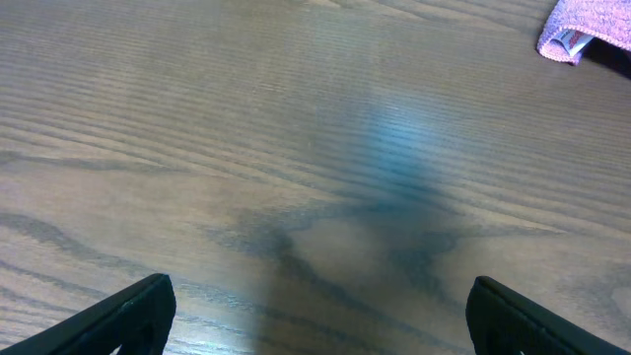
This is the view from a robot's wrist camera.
Relative to where the gripper currently aims, the purple cloth at (598, 18) lies 0.224 m to the right and 0.075 m up.
The along-axis distance from the fingertips to the purple cloth at (598, 18) works out to 0.213 m.
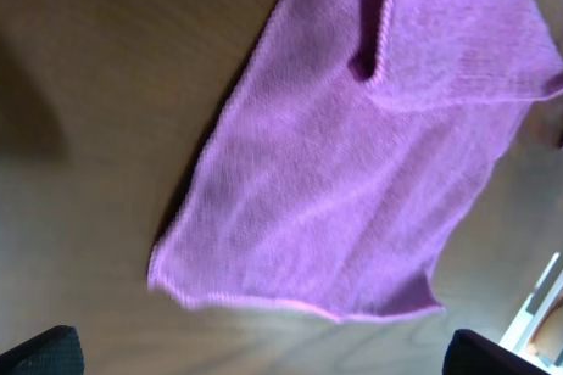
Relative to where the gripper currently aims, the purple cloth at (395, 78) lies 0.069 m to the right and 0.043 m up.
The along-axis distance from the fingertips to the purple cloth at (395, 78) works out to 0.137 m.
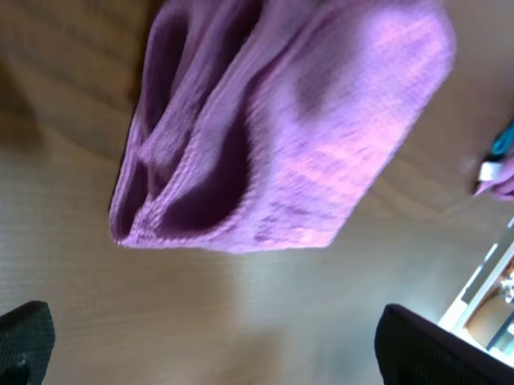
Relative to where the gripper currently aims, the purple cloth at (291, 82) lies 0.026 m to the right and 0.055 m up.
The along-axis distance from the fingertips to the purple cloth at (291, 82) works out to 0.044 m.
